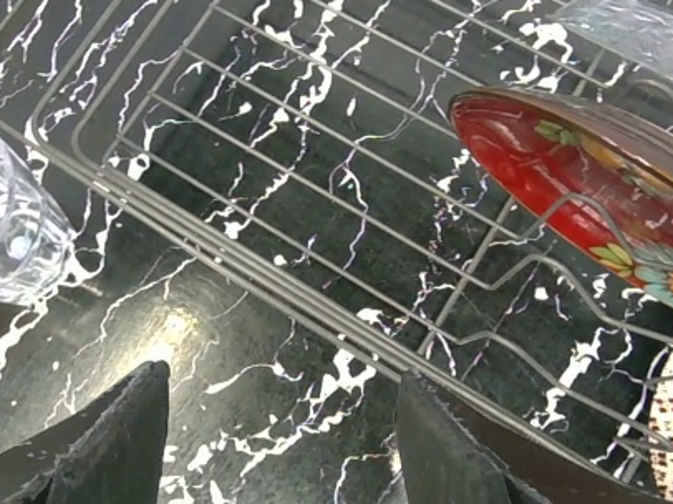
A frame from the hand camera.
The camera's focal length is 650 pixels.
### From the camera's point of view, is point [32, 159] more than 0.1 meters away?
yes

### point [415, 481] further than 0.074 meters from cam
yes

### From this vantage point, how far off is point [672, 111]?
0.366 meters

### Which is at a greater distance from the camera, point [136, 208] or point [622, 29]?
point [136, 208]

